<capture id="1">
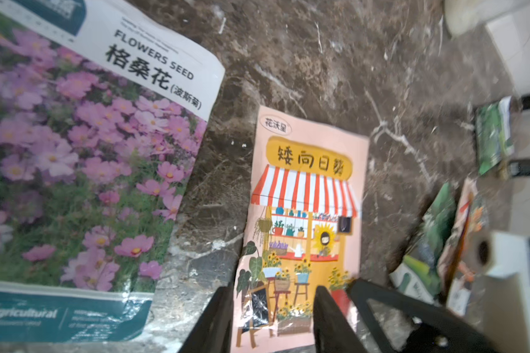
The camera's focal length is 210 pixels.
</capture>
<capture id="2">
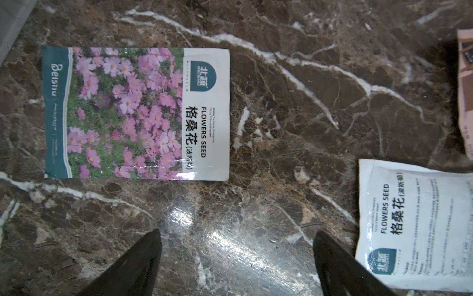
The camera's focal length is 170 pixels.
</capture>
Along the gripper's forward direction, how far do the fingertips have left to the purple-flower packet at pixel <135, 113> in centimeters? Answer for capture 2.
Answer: The forward offset of the purple-flower packet at pixel <135, 113> from the gripper's fingertips along the gripper's axis is 9.1 cm.
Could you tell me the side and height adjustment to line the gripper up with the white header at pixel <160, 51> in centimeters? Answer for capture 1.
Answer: For a straight-on approach to the white header at pixel <160, 51>, shift the end effector 6.4 cm to the left and 9.5 cm up.
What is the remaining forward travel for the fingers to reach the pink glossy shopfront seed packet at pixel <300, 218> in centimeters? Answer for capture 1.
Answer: Counting only the direction the gripper points, the pink glossy shopfront seed packet at pixel <300, 218> is ahead of the jaw tips by 8.3 cm.
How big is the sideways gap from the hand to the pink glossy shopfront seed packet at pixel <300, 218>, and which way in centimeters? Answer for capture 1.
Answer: For the fingers to line up with the pink glossy shopfront seed packet at pixel <300, 218>, the hand should shift 2.6 cm to the right.
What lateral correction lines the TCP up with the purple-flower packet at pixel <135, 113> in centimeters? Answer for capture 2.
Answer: The TCP must translate sideways to align with the purple-flower packet at pixel <135, 113>, by 9.3 cm to the left.
